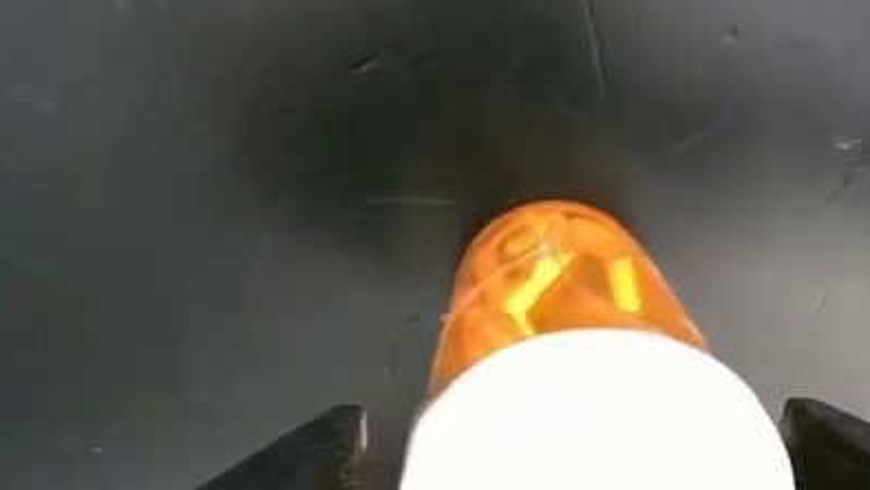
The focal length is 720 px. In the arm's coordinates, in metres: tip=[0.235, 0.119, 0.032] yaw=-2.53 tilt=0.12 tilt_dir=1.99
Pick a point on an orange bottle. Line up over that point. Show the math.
Orange bottle: pixel (570, 433)
Where the gripper would land: (589, 440)
Offset right in the picture ≈ -0.004 m
Offset up in the picture ≈ 0.016 m
Picture right, in the arm's axes = (cos(yaw), sin(yaw)) = (cos(-2.53), sin(-2.53)) = (-0.819, -0.574)
Picture up, in the arm's axes = (-sin(yaw), cos(yaw)) = (0.574, -0.819)
Move = offset right × picture right + offset up × picture up = -0.004 × (-0.819, -0.574) + 0.016 × (0.574, -0.819) = (0.012, -0.011) m
Goal = tip + move = (0.235, 0.119) + (0.012, -0.011) = (0.247, 0.108) m
Distance to move = √(0.012² + (-0.011)²) = 0.016 m
Already lined up (within 0.02 m)? 0.016 < 0.02, so yes
